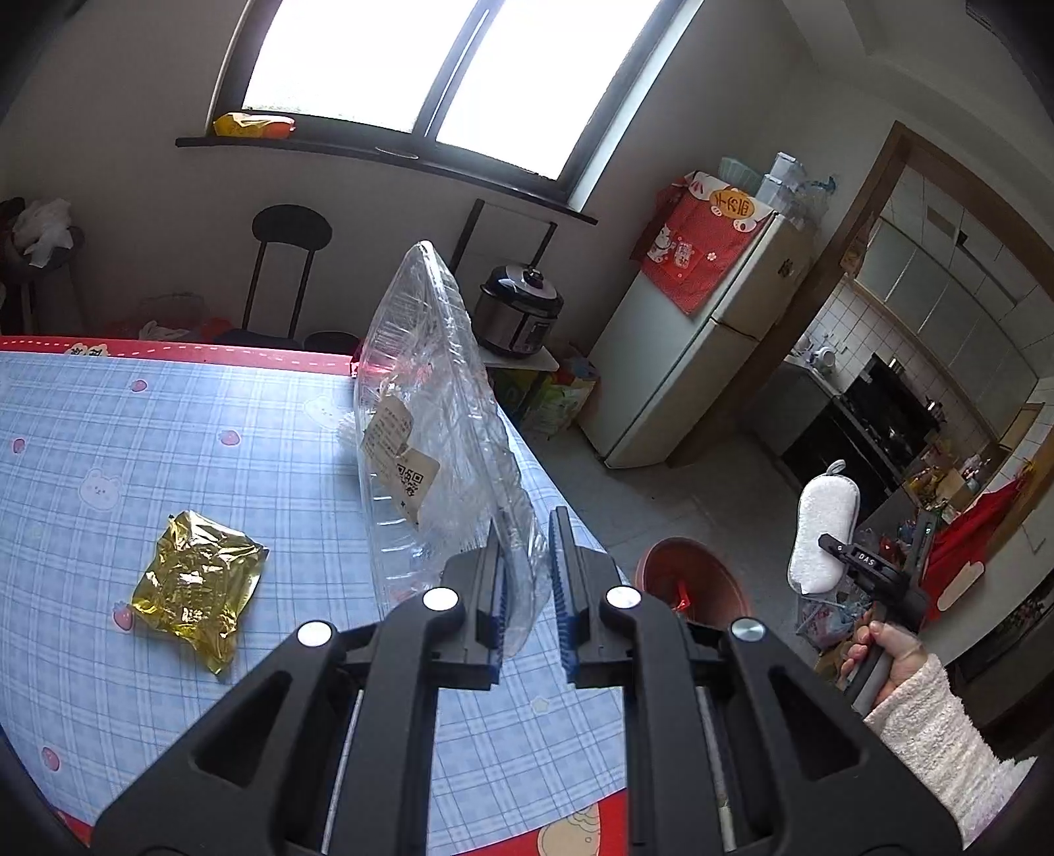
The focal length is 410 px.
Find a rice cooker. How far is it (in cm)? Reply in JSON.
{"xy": [518, 307], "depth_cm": 124.8}
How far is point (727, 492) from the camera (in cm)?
228.0
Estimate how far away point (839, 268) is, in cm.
144.4
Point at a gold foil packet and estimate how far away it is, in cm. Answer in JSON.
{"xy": [199, 581], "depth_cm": 24.9}
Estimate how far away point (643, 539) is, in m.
1.662
